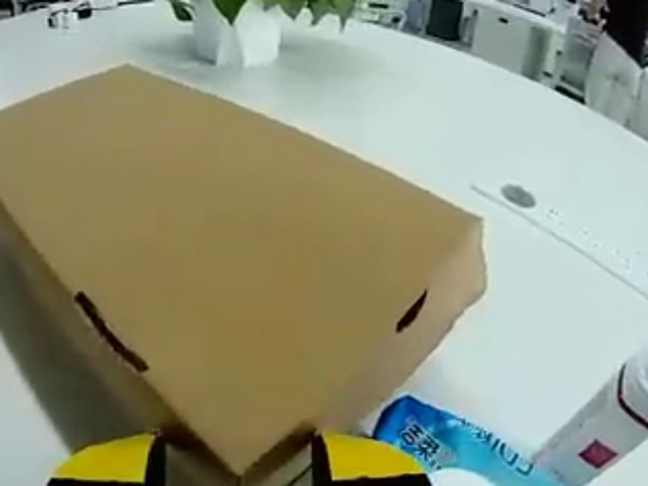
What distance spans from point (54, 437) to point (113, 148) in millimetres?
151

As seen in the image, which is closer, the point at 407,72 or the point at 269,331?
the point at 269,331

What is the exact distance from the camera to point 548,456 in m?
0.174

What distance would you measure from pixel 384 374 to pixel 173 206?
103 mm

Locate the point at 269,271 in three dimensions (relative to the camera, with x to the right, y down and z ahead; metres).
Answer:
(-0.018, 0.010, 0.145)

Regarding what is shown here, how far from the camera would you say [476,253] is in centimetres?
18.2

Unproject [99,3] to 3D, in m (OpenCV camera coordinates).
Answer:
(-0.709, -0.822, 1.142)

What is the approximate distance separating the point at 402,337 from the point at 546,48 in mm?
3398

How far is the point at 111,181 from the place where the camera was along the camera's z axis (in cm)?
17.5

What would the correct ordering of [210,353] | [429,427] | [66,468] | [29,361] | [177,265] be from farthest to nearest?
[29,361] → [429,427] → [177,265] → [210,353] → [66,468]

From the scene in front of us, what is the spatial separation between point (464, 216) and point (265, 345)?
0.108m

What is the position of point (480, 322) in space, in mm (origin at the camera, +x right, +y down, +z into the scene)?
(105, 51, 270)

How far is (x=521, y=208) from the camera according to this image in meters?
0.391

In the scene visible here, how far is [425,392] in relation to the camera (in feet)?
0.735

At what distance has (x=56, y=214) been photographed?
153 millimetres

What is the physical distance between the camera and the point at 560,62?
2420 mm

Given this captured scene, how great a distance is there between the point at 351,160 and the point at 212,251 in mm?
90

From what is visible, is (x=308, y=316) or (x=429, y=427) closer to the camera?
(x=308, y=316)

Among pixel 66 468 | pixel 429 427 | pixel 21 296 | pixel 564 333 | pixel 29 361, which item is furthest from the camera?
pixel 564 333

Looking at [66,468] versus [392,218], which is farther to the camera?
[392,218]

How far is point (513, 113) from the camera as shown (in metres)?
0.612

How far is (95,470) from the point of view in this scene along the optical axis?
0.079 meters

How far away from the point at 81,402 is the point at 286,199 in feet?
0.474
